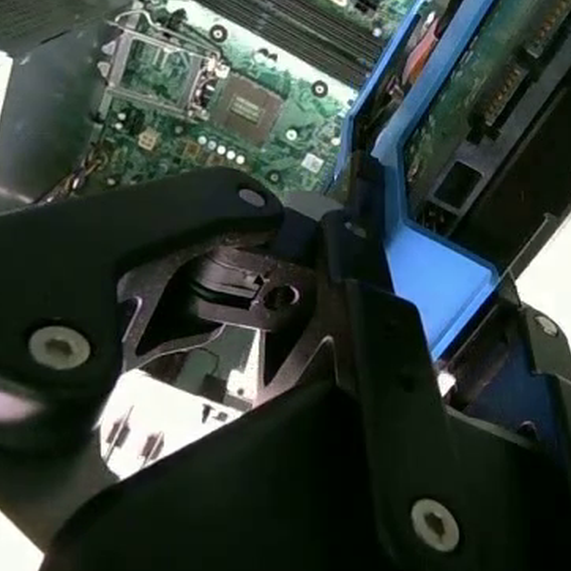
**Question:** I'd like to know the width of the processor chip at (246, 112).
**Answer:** 4.0 cm

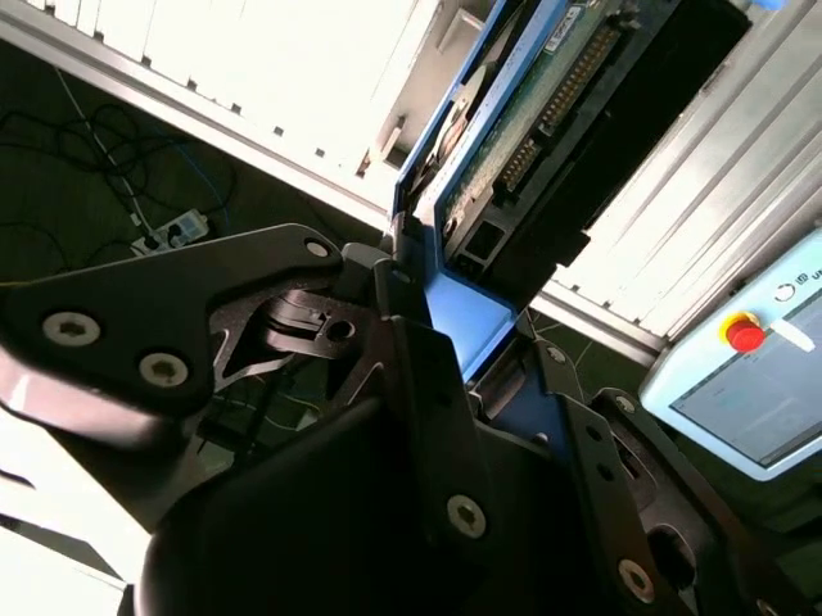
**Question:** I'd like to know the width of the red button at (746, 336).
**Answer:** 3.0 cm

